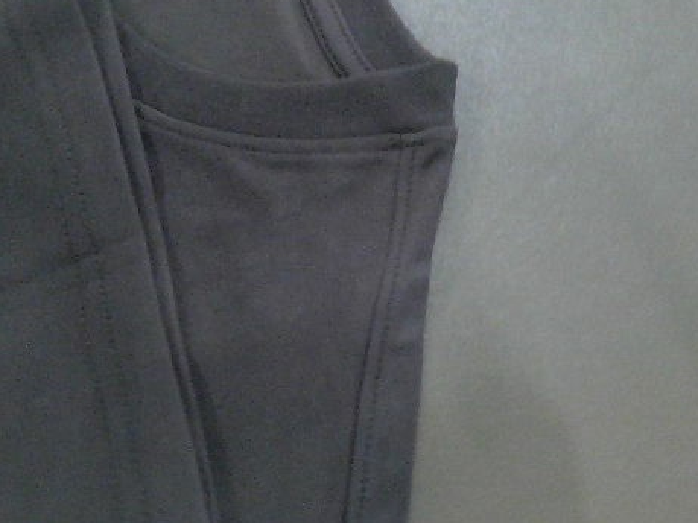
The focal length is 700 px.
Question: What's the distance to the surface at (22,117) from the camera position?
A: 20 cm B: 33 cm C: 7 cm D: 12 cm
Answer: A

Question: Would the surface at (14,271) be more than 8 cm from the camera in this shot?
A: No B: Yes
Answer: B

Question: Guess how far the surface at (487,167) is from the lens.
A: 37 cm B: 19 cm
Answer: B

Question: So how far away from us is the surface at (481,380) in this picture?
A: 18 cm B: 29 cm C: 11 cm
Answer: A

